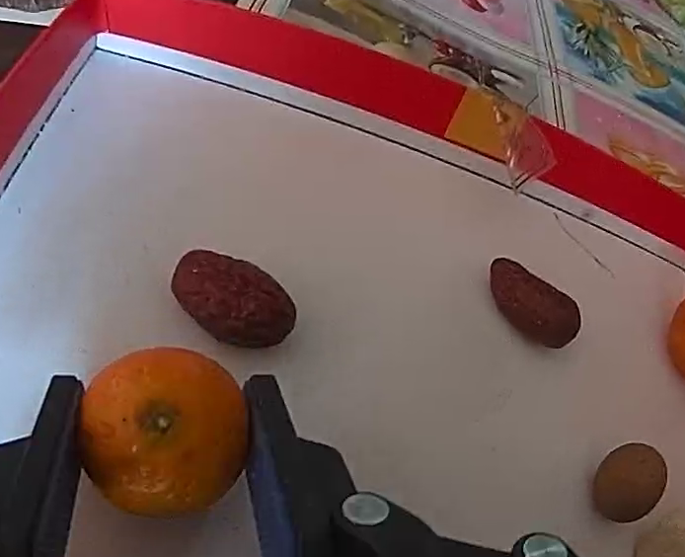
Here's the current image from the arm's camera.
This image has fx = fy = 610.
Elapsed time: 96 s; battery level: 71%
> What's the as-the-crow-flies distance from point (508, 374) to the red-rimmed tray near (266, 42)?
126 millimetres
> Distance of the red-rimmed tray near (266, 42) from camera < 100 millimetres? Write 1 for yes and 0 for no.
0
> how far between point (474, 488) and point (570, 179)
119 millimetres
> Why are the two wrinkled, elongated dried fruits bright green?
They aren't green; they're dark reddish-brown.
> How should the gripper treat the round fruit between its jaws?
Hold it with gentle, steady pressure so that it neither slips nor gets squashed.
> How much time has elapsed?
The elapsed time is 96 s.
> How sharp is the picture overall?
The picture is somewhat soft and grainy, but the main objects are still easy to make out.
